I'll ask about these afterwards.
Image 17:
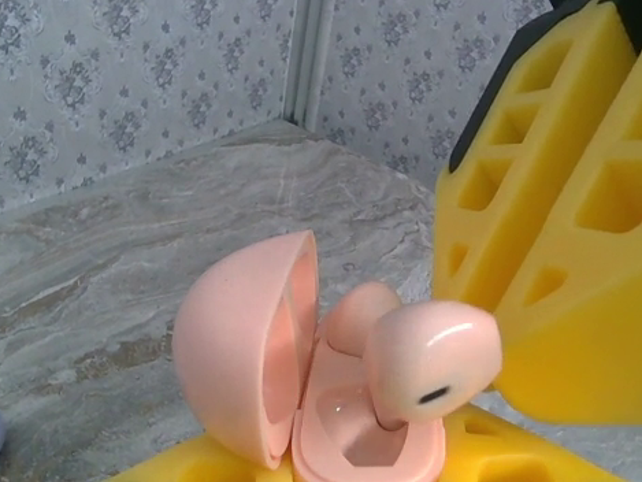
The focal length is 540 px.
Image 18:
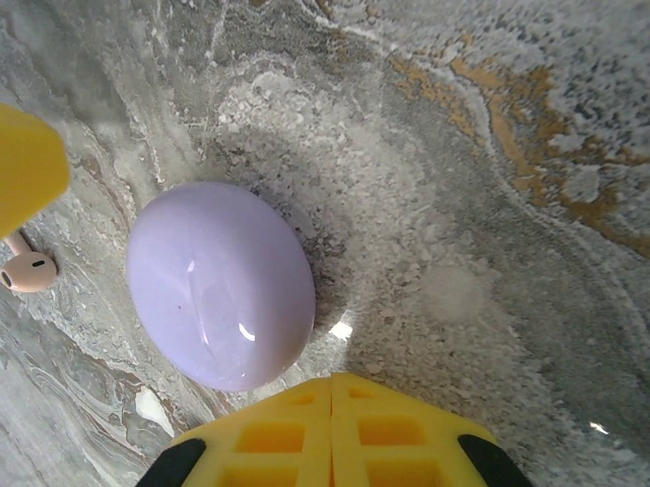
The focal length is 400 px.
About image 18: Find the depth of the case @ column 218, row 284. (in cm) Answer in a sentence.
The depth is 7.7 cm.

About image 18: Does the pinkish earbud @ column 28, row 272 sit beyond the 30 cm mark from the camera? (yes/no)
No.

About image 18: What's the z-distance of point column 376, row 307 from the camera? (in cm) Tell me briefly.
Somewhere near 8.5 cm.

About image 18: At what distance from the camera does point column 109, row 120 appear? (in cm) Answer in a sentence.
The depth is 11.2 cm.

